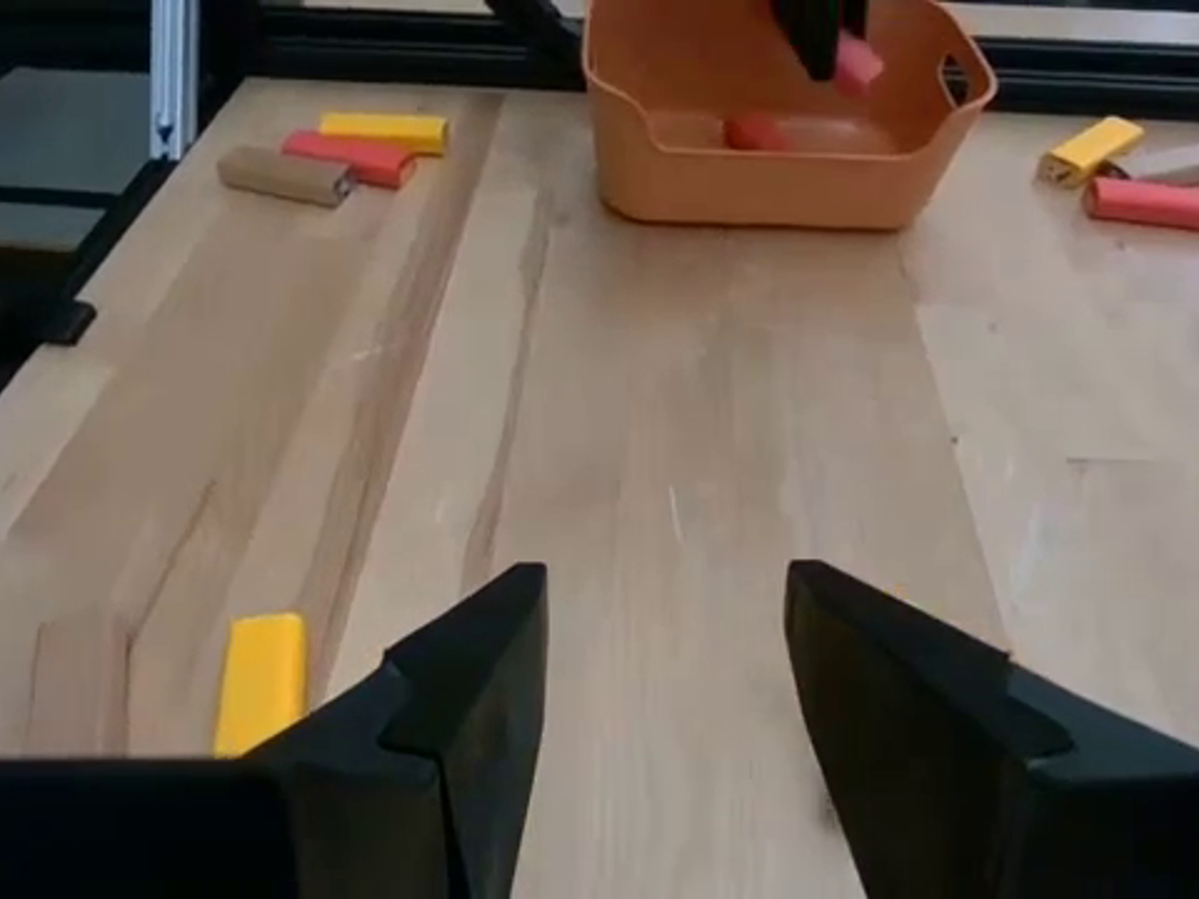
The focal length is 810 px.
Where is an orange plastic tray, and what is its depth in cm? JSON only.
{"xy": [693, 63], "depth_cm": 49.1}
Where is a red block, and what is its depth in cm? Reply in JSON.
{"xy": [380, 161], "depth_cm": 46.0}
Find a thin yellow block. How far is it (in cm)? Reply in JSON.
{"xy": [1107, 138], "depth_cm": 48.2}
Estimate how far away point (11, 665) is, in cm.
27.2
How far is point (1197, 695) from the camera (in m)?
0.269
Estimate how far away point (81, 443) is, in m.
0.337
